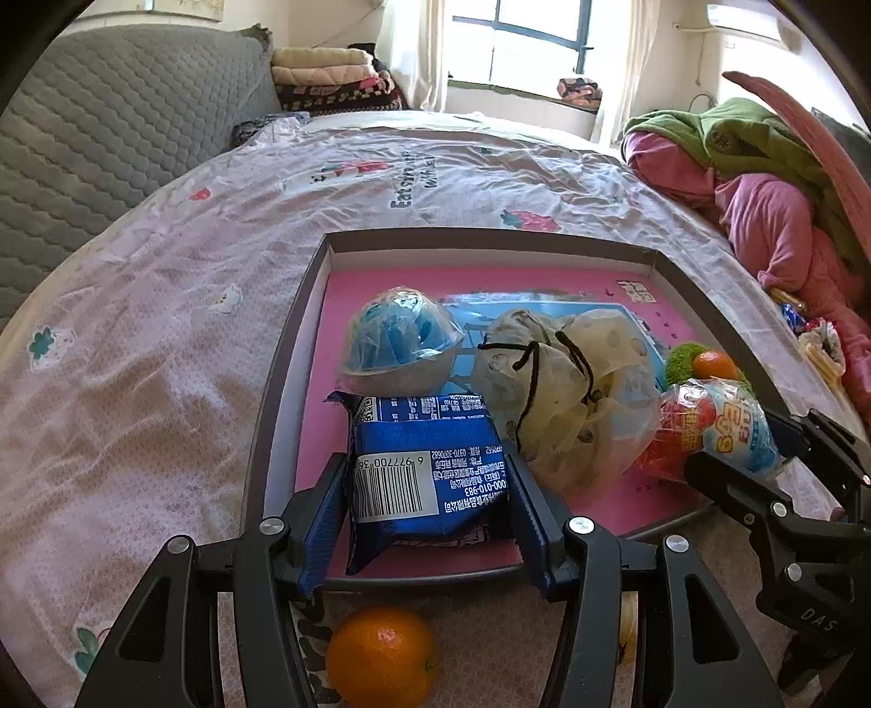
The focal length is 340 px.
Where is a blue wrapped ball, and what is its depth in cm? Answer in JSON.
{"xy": [400, 343], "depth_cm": 11.9}
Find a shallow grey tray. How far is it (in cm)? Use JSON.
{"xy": [283, 349], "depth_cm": 15.1}
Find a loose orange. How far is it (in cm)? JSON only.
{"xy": [381, 657], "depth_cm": 6.9}
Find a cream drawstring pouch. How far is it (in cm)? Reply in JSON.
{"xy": [566, 376], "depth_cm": 12.0}
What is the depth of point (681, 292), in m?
0.233
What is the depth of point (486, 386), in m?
0.134
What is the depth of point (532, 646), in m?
0.090
